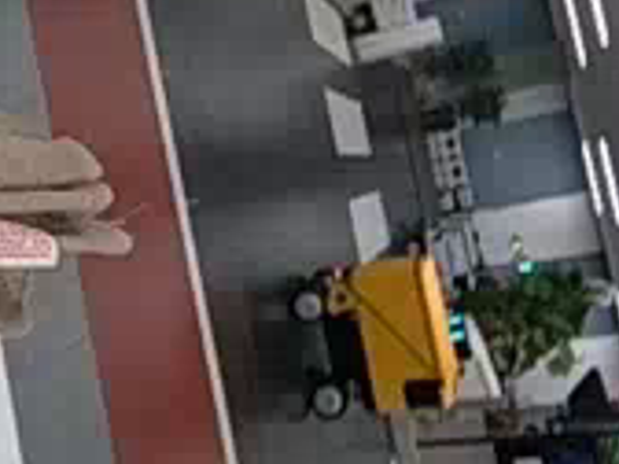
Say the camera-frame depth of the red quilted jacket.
I can't spot any red quilted jacket.
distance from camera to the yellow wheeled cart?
Maybe 4.15 meters.
